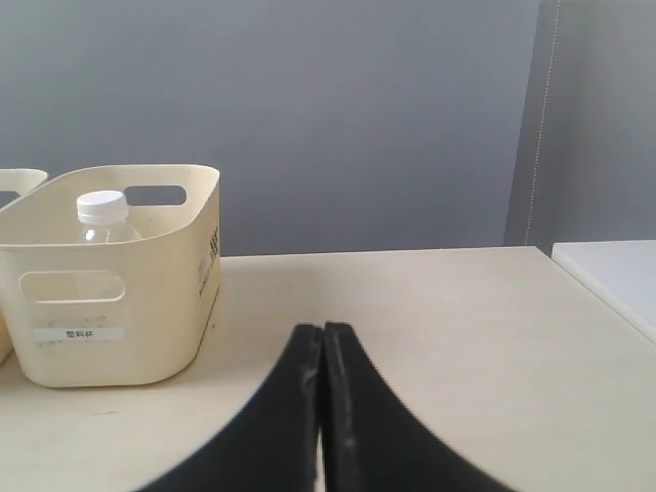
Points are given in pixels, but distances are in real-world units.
The distance from pixel x=249, y=252 to pixel x=150, y=462 is 0.66 m.
distance from pixel x=599, y=338 to pixel x=338, y=451 is roughly 0.52 m
Pixel x=249, y=252 is more remote from the camera than pixel x=599, y=338 by 0.51 m.
The 3D distance between pixel x=426, y=216 and pixel x=313, y=315 comes to 0.52 m.
Between pixel x=37, y=147 and pixel x=338, y=451, the greater distance from the camera belongs to pixel x=37, y=147.
